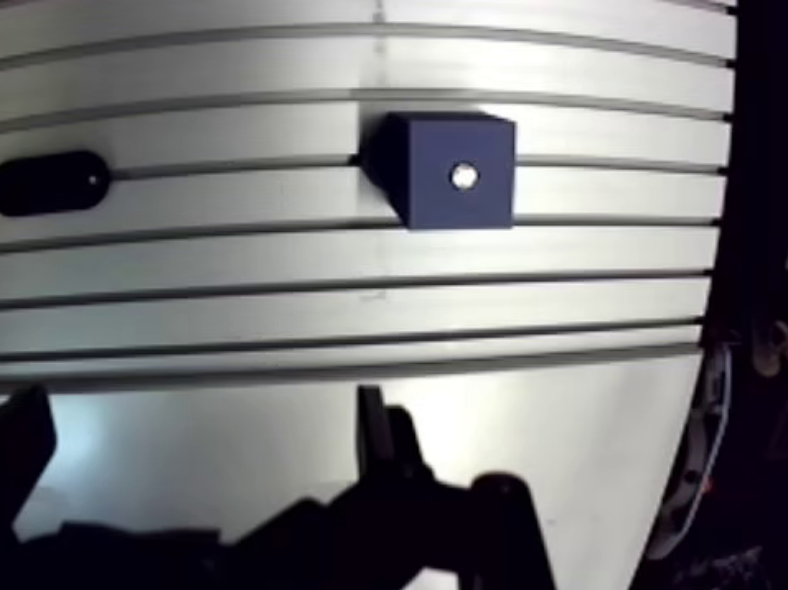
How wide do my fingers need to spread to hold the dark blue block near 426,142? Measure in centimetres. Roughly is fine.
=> 8 centimetres
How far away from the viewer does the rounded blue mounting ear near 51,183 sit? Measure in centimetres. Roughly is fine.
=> 44 centimetres
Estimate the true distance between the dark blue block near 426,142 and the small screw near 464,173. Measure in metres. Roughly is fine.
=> 0.03 metres
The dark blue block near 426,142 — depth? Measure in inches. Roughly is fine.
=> 15 inches
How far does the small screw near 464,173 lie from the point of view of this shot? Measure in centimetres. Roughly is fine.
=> 40 centimetres
